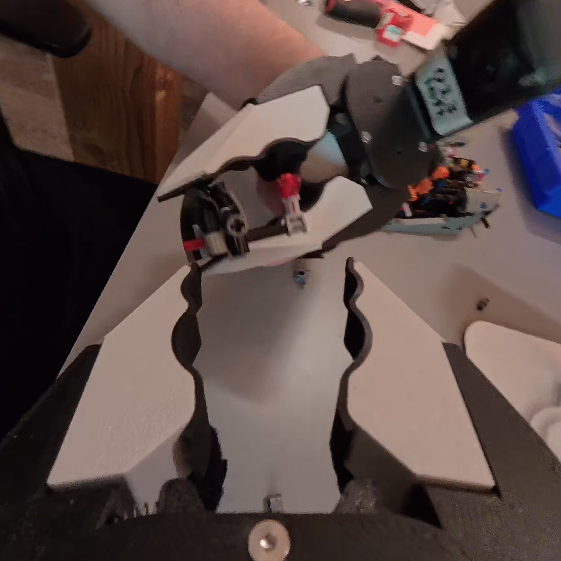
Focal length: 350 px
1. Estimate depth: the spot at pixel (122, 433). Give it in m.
It's roughly 0.066 m from the lens.
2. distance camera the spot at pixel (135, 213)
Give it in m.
0.380 m from the camera.
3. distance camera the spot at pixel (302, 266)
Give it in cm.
The spot at pixel (302, 266) sits about 31.6 cm away.
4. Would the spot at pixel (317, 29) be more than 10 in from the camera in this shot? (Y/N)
Y
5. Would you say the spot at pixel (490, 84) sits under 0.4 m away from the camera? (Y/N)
Y
